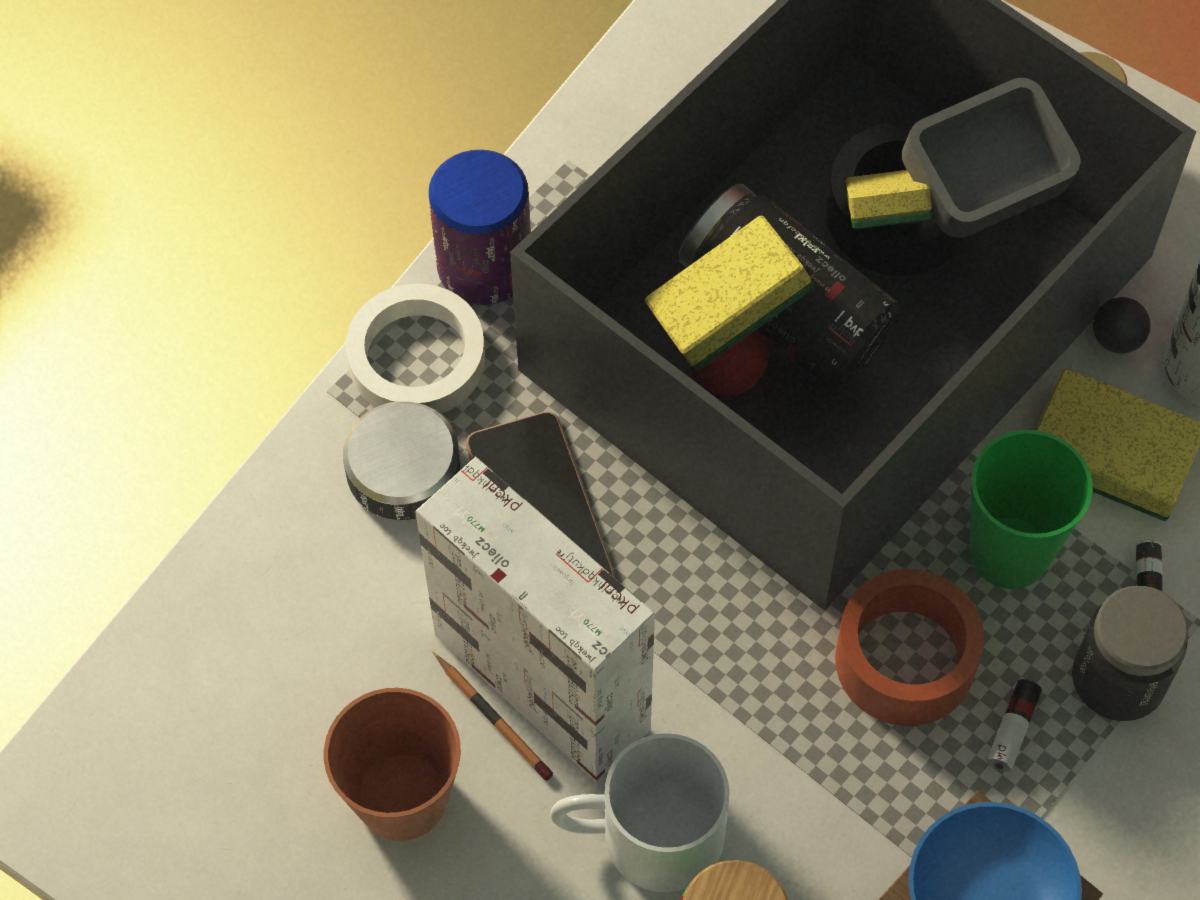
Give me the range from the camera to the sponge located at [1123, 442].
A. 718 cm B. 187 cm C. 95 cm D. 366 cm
B
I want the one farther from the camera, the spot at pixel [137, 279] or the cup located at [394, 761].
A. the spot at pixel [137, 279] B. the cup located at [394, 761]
A
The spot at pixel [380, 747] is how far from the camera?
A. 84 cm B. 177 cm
B
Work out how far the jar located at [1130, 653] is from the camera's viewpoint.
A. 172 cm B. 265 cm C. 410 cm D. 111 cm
A
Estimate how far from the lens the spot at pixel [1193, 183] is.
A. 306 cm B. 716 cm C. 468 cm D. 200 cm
D
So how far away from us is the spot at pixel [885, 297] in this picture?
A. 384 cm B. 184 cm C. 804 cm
B
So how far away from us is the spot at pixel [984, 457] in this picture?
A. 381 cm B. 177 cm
B
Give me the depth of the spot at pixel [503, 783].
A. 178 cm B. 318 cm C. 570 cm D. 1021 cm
A
